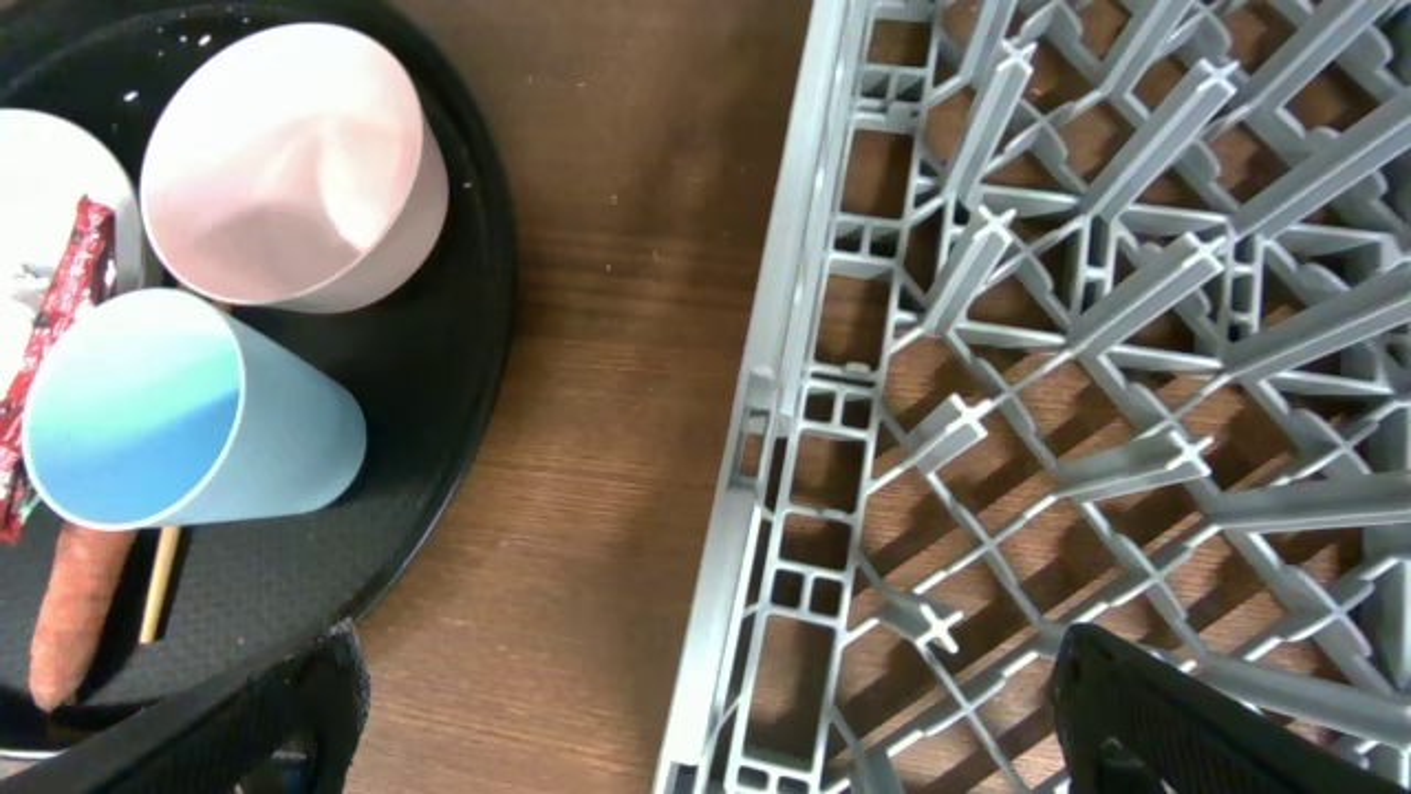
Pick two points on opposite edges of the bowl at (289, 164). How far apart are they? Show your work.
Physical span ≈ 12.1 cm
Edges: (153, 246), (410, 80)
Span in the image = sqrt((410 - 153)^2 + (246 - 80)^2) = 306 px
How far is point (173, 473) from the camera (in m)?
0.247
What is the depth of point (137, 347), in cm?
23.3
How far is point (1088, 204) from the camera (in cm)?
26.1
